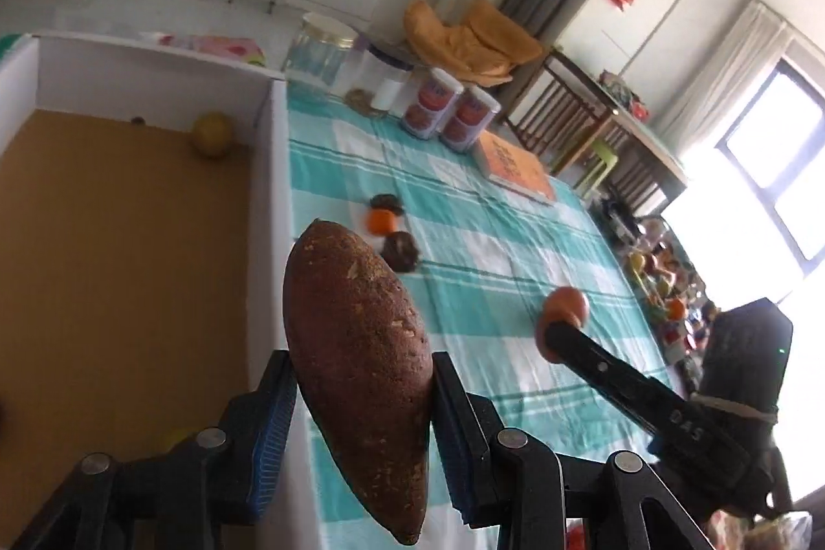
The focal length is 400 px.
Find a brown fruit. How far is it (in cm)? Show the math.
Location: (357, 343)
Edge pixels: (304, 399), (431, 362)
Span in pixels = sqrt((431 - 304)**2 + (399 - 362)**2) = 132 px
Real span ~ 3.6 cm
Distance = focal length * real span / span in pixels = 400 * 3.6 / 132 = 10.9 cm
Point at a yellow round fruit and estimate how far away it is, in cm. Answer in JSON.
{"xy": [213, 129], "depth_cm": 39.2}
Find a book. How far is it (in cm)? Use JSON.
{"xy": [512, 167], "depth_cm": 75.0}
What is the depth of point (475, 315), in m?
0.47
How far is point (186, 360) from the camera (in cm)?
27.6
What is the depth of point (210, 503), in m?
0.06
